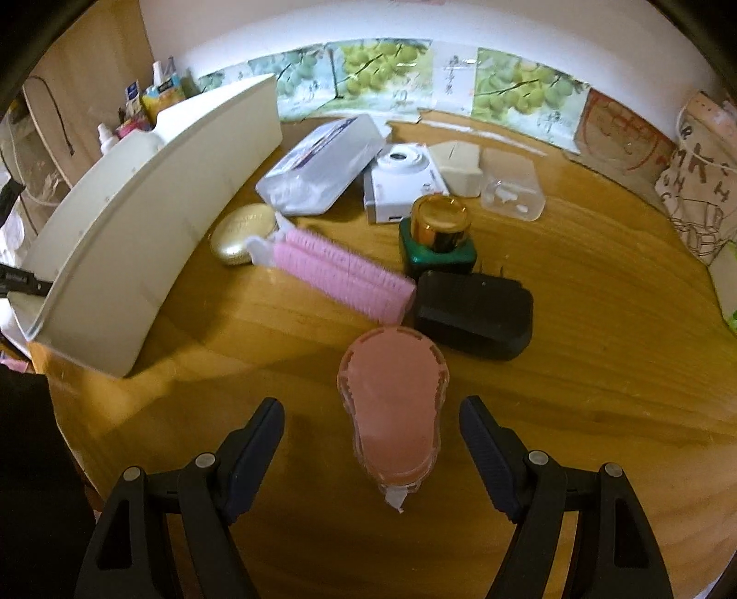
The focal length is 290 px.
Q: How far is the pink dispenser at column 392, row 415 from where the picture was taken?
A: 11.1 cm
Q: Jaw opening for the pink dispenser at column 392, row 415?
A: 3.8 cm
